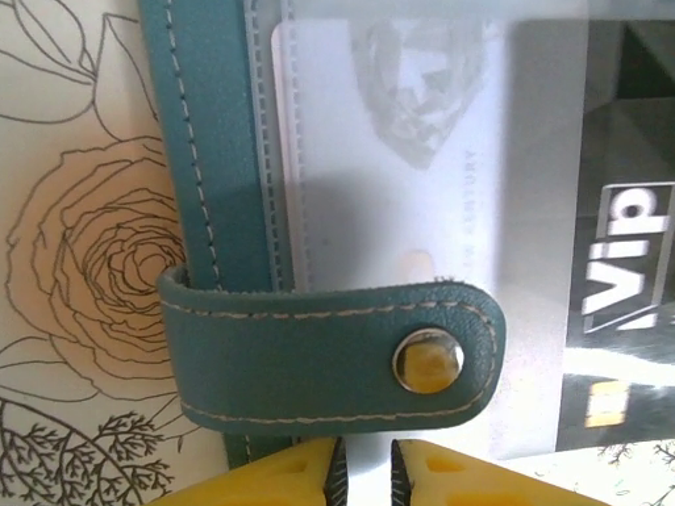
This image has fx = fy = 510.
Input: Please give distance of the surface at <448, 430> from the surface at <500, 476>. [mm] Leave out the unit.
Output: 26
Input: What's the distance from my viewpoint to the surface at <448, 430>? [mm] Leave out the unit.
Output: 97
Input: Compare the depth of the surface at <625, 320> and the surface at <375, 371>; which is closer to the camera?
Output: surface at <375, 371>
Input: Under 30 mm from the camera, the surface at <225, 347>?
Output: No.
